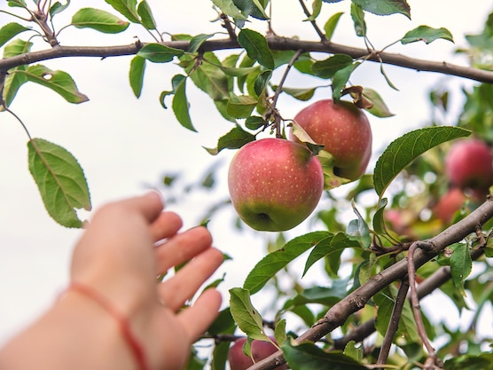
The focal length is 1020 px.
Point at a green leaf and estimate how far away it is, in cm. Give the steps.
Position in the image: (410, 152)
Edges: (374, 176), (458, 127)
Apparent span = √((458 - 374)² + (176 - 127)²) = 97 px
Physical span ≈ 7.5 cm
Depth = focal length × physical span / apparent span = 1020 × 7.5 / 97 = 78.9 cm
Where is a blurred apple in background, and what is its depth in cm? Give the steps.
Position in the image: (470, 165)
Edges: (456, 142), (486, 189)
Apparent span = √((486 - 456)² + (189 - 142)²) = 56 px
Physical span ≈ 8.1 cm
Depth = focal length × physical span / apparent span = 1020 × 8.1 / 56 = 147.5 cm
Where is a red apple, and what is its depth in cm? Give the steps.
Position in the image: (275, 184)
Edges: (229, 189), (323, 177)
Apparent span = √((323 - 229)² + (189 - 177)²) = 95 px
Physical span ≈ 7.5 cm
Depth = focal length × physical span / apparent span = 1020 × 7.5 / 95 = 80.5 cm
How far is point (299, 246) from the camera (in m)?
0.82
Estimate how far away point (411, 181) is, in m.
1.57
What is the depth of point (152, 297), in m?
0.57
